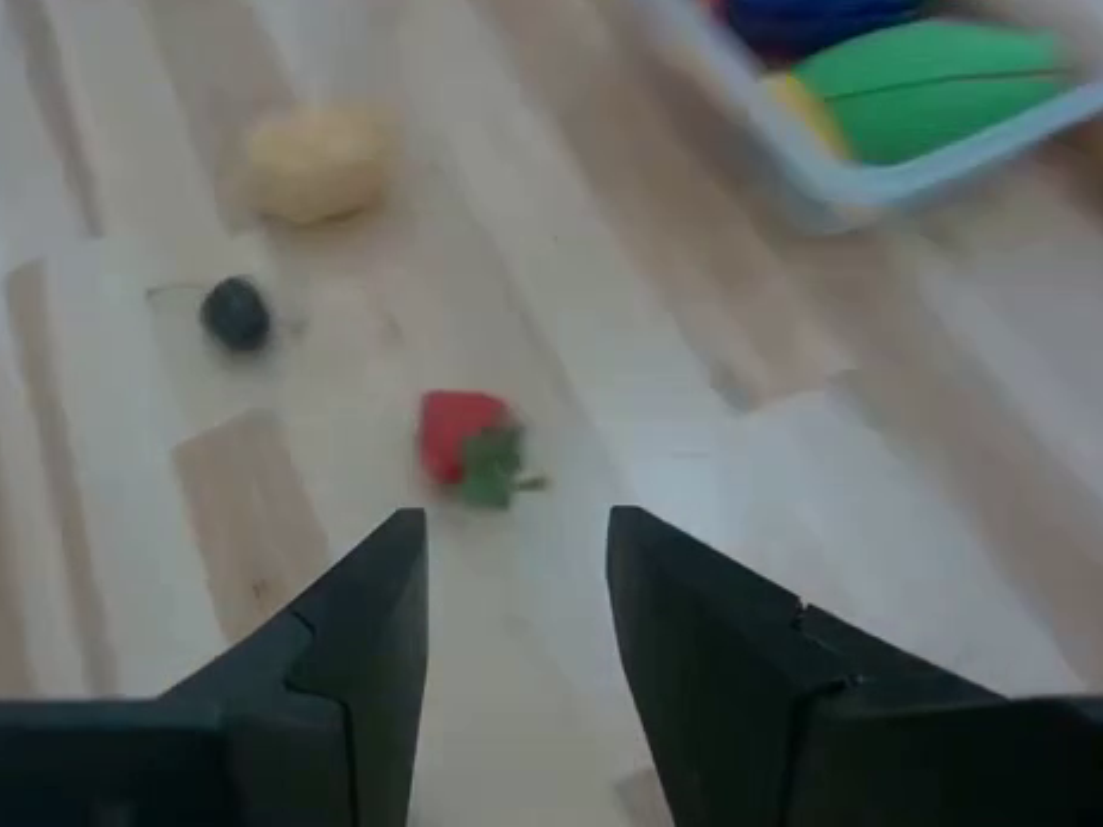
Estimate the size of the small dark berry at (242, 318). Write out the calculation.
Real size ~ 2.5 cm
Opposite edges: (213, 289), (265, 341)
Size in pixels = sqrt((265 - 213)**2 + (341 - 289)**2) = 74 px
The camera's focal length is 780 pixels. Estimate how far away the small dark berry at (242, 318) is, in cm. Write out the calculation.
Depth = focal length * real size / size in pixels = 780 * 2.5 / 74 = 26.4 cm
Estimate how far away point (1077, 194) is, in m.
0.279
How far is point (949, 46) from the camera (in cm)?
25.2
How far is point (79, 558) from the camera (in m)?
0.254
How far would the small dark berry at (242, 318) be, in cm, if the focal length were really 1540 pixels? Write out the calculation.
Depth = focal length * real size / size in pixels = 1540 * 2.5 / 74 = 52.0 cm
